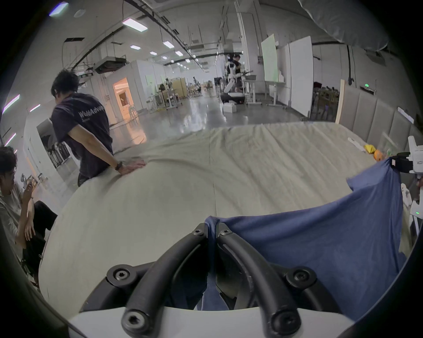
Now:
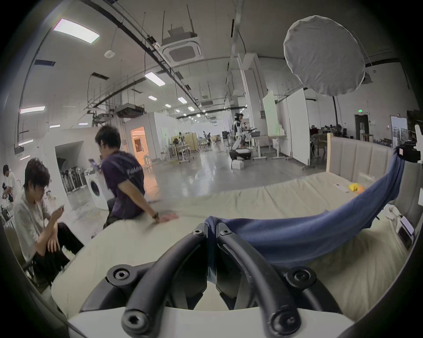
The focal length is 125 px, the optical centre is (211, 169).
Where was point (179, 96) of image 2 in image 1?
[164, 40]
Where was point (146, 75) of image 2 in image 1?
[125, 23]
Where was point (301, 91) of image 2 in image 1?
[308, 38]
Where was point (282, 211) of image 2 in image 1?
[289, 157]
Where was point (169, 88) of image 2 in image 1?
[153, 32]
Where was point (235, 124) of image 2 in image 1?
[228, 65]
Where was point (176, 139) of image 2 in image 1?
[162, 85]
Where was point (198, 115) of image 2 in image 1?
[187, 60]
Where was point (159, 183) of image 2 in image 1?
[145, 133]
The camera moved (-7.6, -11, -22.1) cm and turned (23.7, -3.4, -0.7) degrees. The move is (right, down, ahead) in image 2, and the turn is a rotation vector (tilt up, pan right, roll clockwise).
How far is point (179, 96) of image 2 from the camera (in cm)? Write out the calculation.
In image 1: (164, 40)
Lens distortion: too large to triangulate
Depth by eye: about 644.3 cm
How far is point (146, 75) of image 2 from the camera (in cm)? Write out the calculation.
In image 1: (125, 23)
Lens distortion: too large to triangulate
Depth by eye: about 293.4 cm
